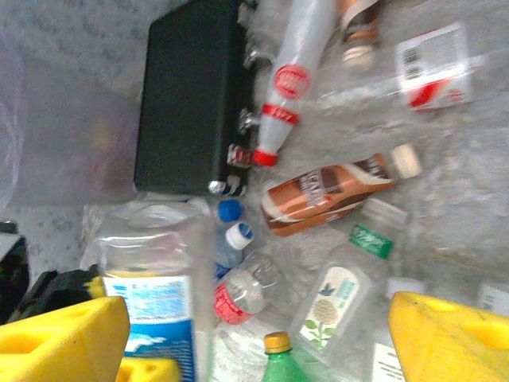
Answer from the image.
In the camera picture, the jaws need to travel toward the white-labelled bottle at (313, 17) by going up.
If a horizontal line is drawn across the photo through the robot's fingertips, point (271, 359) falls below it.
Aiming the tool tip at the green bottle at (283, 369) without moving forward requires 30 mm to the right and 247 mm down.
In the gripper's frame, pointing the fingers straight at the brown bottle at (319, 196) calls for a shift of 64 mm to the right and 66 mm down.
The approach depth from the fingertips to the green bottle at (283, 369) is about 152 mm.
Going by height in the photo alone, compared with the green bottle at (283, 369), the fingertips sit higher.
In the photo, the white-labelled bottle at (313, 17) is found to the right of the gripper.
